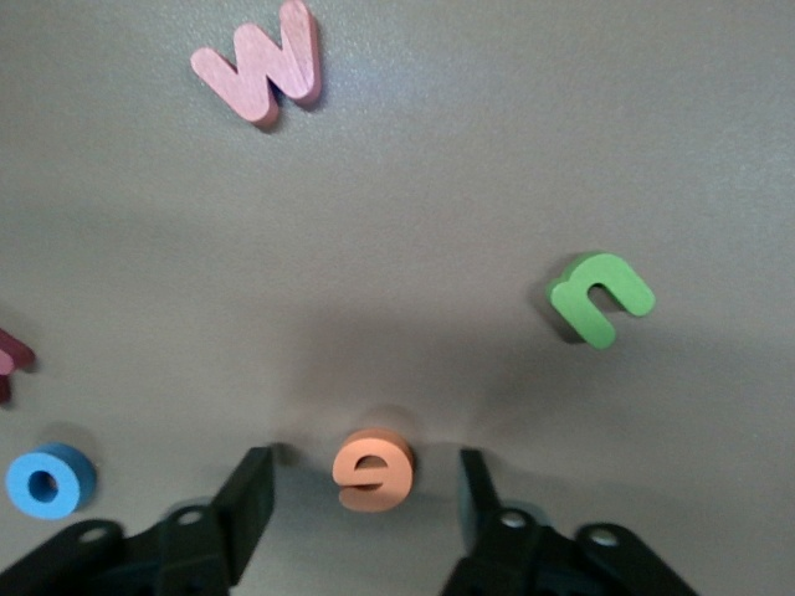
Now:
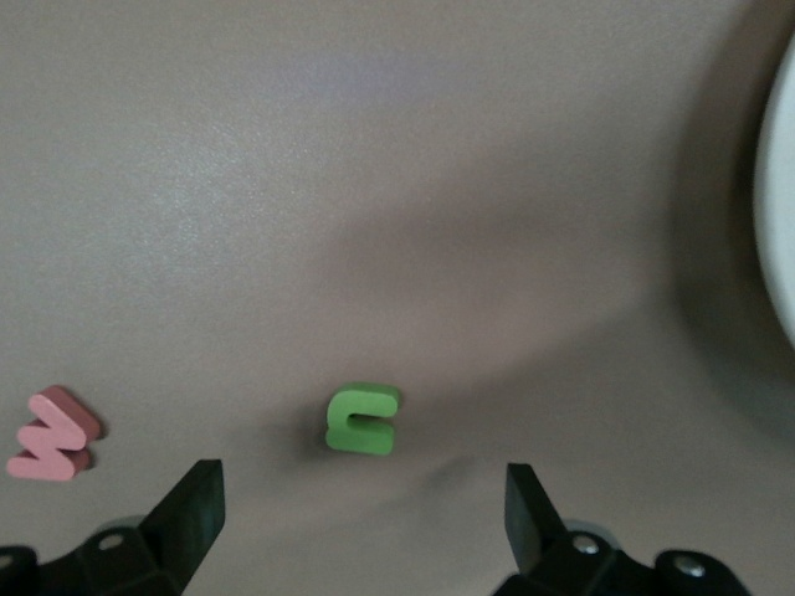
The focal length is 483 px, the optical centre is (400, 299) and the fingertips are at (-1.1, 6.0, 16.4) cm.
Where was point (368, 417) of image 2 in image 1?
[611, 302]
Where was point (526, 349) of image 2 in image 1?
out of view
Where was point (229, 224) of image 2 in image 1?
out of view
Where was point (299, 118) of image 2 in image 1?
out of view
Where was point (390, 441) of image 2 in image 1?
[612, 336]
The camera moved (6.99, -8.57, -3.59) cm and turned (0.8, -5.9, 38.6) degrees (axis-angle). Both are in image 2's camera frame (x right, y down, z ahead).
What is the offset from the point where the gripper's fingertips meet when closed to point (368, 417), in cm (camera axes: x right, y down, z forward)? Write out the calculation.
Match in image 1: (611, 302)
Lens distortion: small
With the camera's turn undone = (611, 302) rotated by (-0.8, 5.9, -38.6) degrees = (624, 153)
Parallax in y = 153 − 417 = -264 px
Pixels from centre = 153 − 299 = -146 px
Depth = (focal length × move down − pixels from centre × move ahead) / parallax = (483 × (-8.57) − (-146) × (-3.59)) / (-264) = (-4139.31 − 524.14) / (-264) = -4663.45 / (-264) = 17.7 cm
Right of the camera = (x − centre x) × depth / focal length = (368 − 400) × 17.7 / 483 = -1.2 cm
Down from the camera = (y − centre y) × depth / focal length = (417 − 299) × 17.7 / 483 = 4.3 cm
Offset = (right, down, depth) − fingertips = (-1.2, 4.3, 17.7) − (-1.1, 6.0, 16.4) = (-0.1, -1.7, 1.3) cm
Between the fingers? no
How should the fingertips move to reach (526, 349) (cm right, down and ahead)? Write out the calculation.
Match in image 1: out of view, so can't triangulate
Depth ≈ 16.7 cm
Right of the camera = (x − centre x) × depth / focal length = (526 − 400) × 16.7 / 483 = 4.4 cm
Down from the camera = (y − centre y) × depth / focal length = (349 − 299) × 16.7 / 483 = 1.7 cm
Offset = (right, down, depth) − fingertips = (4.4, 1.7, 16.7) − (-1.1, 6.0, 16.4) = (5.5, -4.3, 0.3) cm
Between the fingers? no
